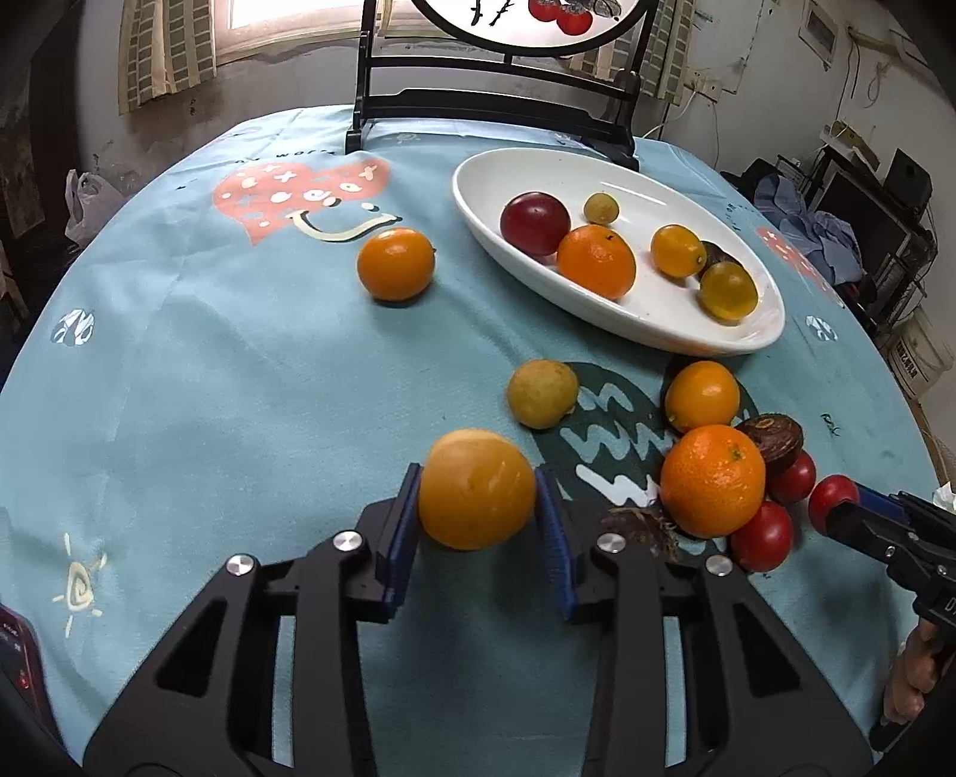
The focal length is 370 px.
Which would survive longer if the image were gradually cropped from the left: the pale orange fruit at (477, 489) or the brown fruit at (771, 441)?
the brown fruit
Which side of the brown fruit at (771, 441) would you tap to send it away from the middle of the picture, left or right?
left
From the camera's view, is the claim 'the yellow-orange fruit at (702, 396) is not left of the dark red plum' mistaken?
no
From the camera's view, a person staring at the yellow-orange fruit at (702, 396) hears 'look at the dark red plum'. Which way do they turn, left or right?
left
With a depth crop keeping only points closer than some threshold, which of the dark red plum or the brown fruit at (771, 441) could be kept while the other is removed?
the brown fruit
If fog creeps into the image from the top edge, which of the dark red plum or the yellow-orange fruit at (702, 396) is swallowed first?
the dark red plum
